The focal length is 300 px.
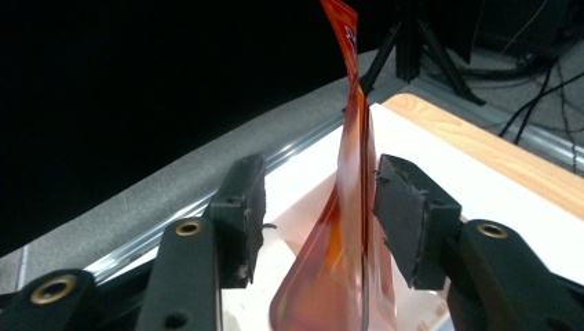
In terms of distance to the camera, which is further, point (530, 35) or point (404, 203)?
point (530, 35)

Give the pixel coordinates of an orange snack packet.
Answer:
[345, 228]

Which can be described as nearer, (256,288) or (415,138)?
(256,288)

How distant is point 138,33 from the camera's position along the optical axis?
0.94m

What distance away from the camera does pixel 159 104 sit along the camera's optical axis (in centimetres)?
111.9

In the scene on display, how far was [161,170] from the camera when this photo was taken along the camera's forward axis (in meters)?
1.44

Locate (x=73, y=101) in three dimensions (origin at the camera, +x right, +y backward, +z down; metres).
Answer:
(-0.711, -0.970, -0.208)

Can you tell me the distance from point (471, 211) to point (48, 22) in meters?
1.10

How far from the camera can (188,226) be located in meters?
0.07

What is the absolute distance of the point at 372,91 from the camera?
149.2cm

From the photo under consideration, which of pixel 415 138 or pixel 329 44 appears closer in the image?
pixel 415 138

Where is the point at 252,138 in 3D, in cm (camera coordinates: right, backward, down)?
(-18.4, -142.9, -12.6)

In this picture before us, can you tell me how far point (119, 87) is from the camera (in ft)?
3.32

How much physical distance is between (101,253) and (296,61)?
3.758ft

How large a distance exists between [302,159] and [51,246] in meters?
1.43

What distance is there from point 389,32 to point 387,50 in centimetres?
7.6

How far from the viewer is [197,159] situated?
4.693 feet

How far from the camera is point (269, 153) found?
1.34 m
